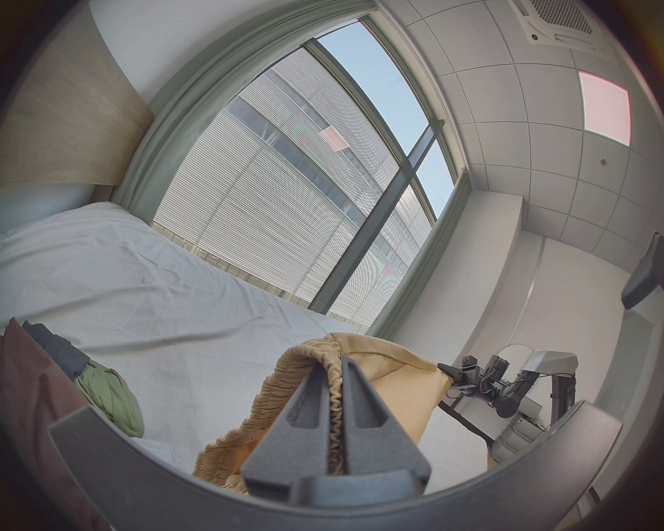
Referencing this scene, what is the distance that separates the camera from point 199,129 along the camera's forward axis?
2.035ft

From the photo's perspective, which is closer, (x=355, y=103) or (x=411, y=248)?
(x=355, y=103)

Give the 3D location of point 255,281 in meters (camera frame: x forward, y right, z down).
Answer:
(1.220, -0.546, 0.110)

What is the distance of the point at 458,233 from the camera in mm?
2077

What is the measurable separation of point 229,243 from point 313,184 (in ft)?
2.36

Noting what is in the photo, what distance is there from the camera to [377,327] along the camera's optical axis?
181.5 centimetres

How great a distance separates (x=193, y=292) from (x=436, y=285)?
7.526ft

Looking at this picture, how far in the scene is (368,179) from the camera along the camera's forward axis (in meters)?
1.48

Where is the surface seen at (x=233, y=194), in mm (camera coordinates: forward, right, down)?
(976, -603, -440)

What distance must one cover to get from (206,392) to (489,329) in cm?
291.7

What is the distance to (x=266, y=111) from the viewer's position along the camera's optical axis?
0.89m

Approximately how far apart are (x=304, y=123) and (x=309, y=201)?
22.60 inches

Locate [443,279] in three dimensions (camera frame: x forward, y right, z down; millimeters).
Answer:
(1964, 1371, 159)

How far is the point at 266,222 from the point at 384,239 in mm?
1089

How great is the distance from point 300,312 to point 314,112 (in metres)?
1.43

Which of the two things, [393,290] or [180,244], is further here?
[393,290]

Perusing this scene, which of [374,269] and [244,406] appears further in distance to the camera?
[374,269]

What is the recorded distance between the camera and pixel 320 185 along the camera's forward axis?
1.27 metres

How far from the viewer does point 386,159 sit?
1514 millimetres

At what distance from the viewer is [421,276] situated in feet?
6.39

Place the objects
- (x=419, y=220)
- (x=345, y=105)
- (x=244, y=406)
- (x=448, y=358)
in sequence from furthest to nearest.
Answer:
(x=419, y=220) > (x=448, y=358) > (x=345, y=105) > (x=244, y=406)

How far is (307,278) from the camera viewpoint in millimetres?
1463

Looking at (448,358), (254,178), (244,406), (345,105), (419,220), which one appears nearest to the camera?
(244,406)
